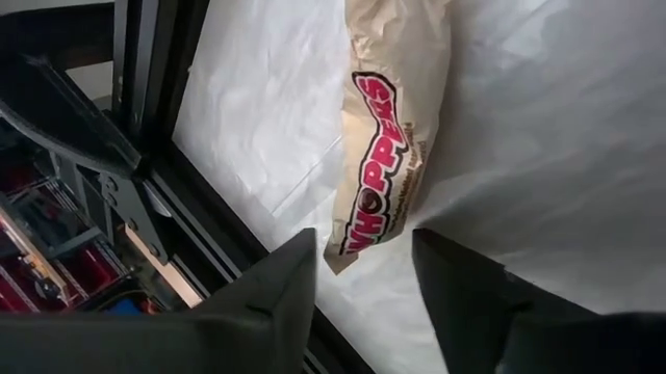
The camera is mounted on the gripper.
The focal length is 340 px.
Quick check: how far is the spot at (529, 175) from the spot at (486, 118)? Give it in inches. 0.7 inches.
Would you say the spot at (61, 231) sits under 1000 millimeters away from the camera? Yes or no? No.
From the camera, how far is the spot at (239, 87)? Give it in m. 0.120 meters.
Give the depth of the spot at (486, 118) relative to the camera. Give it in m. 0.078 meters.
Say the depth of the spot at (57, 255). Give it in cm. 226.0 centimeters.
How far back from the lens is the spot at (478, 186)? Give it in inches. 3.4 inches.
